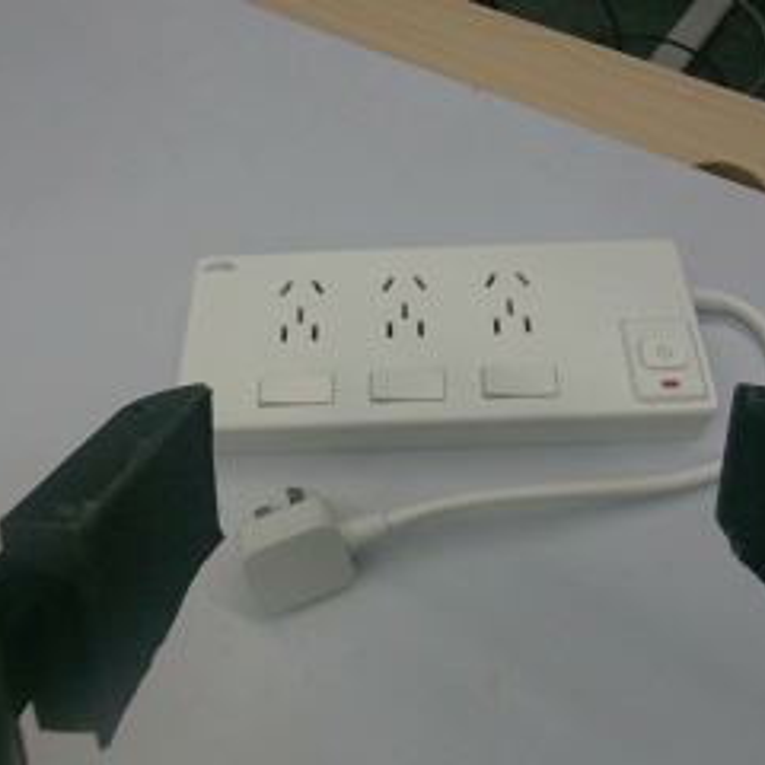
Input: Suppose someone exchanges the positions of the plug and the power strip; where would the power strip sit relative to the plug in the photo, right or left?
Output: Left.
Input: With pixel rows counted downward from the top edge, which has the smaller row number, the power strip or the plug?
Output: The power strip.
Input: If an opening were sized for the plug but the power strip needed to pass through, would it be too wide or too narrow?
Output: Too narrow.
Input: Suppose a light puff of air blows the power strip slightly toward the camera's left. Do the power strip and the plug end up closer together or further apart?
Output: Closer together.
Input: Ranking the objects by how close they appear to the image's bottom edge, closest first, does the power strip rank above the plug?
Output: No.
